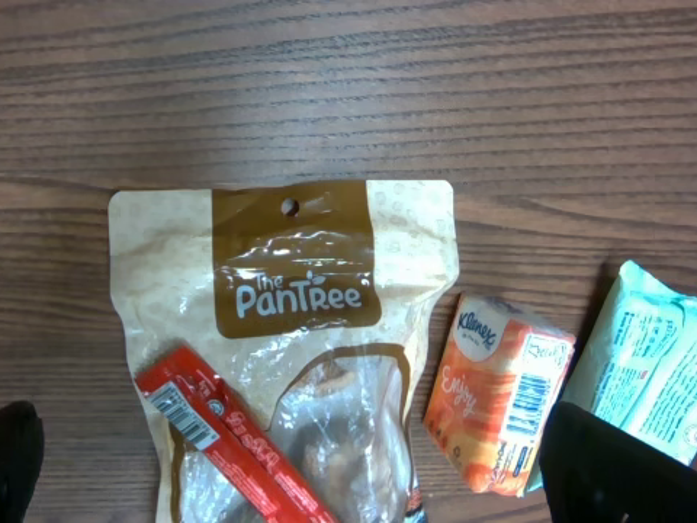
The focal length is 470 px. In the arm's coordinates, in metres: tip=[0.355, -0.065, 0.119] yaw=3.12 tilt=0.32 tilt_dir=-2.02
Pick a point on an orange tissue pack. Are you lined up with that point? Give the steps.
Orange tissue pack: at (507, 350)
Spot straight below the gripper: (248, 301)
Offset right in the picture ≈ 0.103 m
Offset up in the picture ≈ -0.017 m
Picture right, in the arm's axes = (cos(yaw), sin(yaw)) = (cos(3.12), sin(3.12)) = (-1.000, 0.022)
Picture up, in the arm's axes = (-sin(yaw), cos(yaw)) = (-0.022, -1.000)
Move = offset right · picture right + offset up · picture up = 0.103 · (-1.000, 0.022) + (-0.017) · (-0.022, -1.000) = (-0.103, 0.019) m
Goal = tip + move = (0.355, -0.065) + (-0.103, 0.019) = (0.252, -0.046) m
Length of the move = √((-0.103)² + 0.019²) = 0.105 m
Lined up (within 0.02 m)? 0.105 ≥ 0.02, so no
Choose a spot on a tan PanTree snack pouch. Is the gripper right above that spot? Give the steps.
Tan PanTree snack pouch: at (288, 278)
Spot straight below the gripper: (248, 301)
Offset right in the picture ≈ 0.017 m
Offset up in the picture ≈ 0.009 m
Picture right, in the arm's axes = (cos(yaw), sin(yaw)) = (cos(3.12), sin(3.12)) = (-1.000, 0.022)
Picture up, in the arm's axes = (-sin(yaw), cos(yaw)) = (-0.022, -1.000)
Move = offset right · picture right + offset up · picture up = 0.017 · (-1.000, 0.022) + 0.009 · (-0.022, -1.000) = (-0.017, -0.009) m
Goal = tip + move = (0.355, -0.065) + (-0.017, -0.009) = (0.338, -0.074) m
Length of the move = √((-0.017)² + (-0.009)²) = 0.019 m
Lined up (within 0.02 m)? 0.019 < 0.02, so yes
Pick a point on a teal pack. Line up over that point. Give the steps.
Teal pack: at (652, 379)
Spot straight below the gripper: (248, 301)
Offset right in the picture ≈ 0.200 m
Offset up in the picture ≈ -0.045 m
Picture right, in the arm's axes = (cos(yaw), sin(yaw)) = (cos(3.12), sin(3.12)) = (-1.000, 0.022)
Picture up, in the arm's axes = (-sin(yaw), cos(yaw)) = (-0.022, -1.000)
Move = offset right · picture right + offset up · picture up = 0.200 · (-1.000, 0.022) + (-0.045) · (-0.022, -1.000) = (-0.199, 0.049) m
Goal = tip + move = (0.355, -0.065) + (-0.199, 0.049) = (0.156, -0.016) m
Length of the move = √((-0.199)² + 0.049²) = 0.205 m
Lined up already (within 0.02 m)? 0.205 ≥ 0.02, so no
